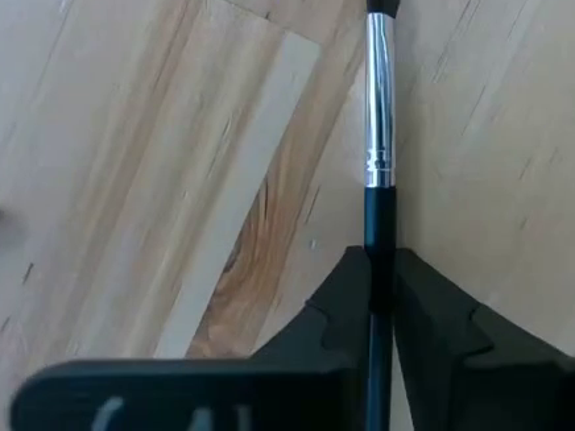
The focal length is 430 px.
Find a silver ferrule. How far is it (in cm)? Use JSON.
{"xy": [379, 21], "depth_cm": 8.7}
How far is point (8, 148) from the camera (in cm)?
9.0
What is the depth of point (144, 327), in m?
0.10
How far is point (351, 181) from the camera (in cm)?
9.2
